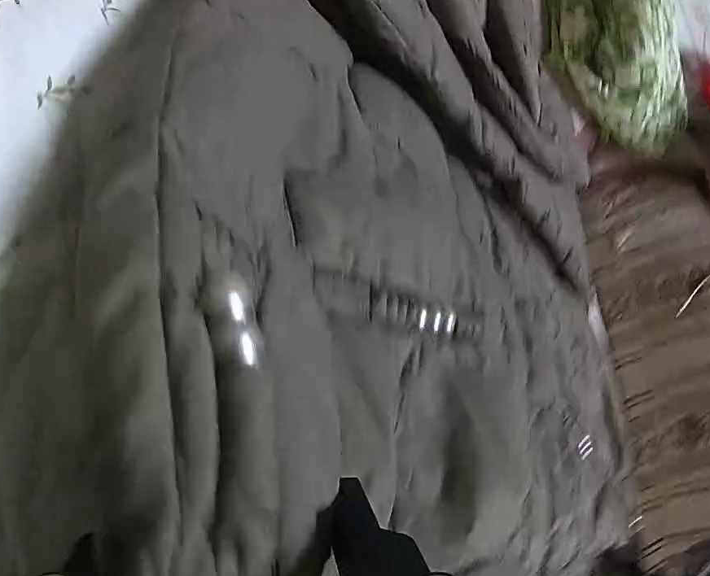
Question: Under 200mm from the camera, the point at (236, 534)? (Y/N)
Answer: Y

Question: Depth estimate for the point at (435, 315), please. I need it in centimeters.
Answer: About 20.3cm from the camera.

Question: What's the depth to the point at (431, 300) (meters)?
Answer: That's 0.203m.

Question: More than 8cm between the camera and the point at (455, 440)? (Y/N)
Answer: Y

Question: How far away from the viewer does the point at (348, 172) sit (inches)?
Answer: I'd say 7.5in.

